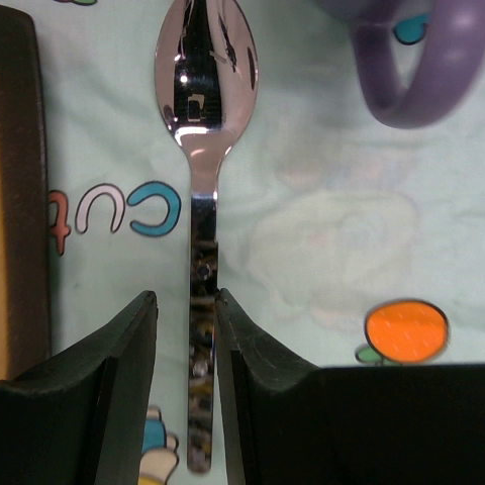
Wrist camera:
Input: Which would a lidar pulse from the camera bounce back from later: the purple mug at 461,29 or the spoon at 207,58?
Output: the spoon
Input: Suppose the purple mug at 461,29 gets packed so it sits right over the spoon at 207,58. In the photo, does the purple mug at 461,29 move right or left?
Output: left
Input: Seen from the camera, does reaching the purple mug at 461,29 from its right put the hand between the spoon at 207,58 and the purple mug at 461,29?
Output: no
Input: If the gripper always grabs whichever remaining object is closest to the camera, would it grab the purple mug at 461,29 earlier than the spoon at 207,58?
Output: yes
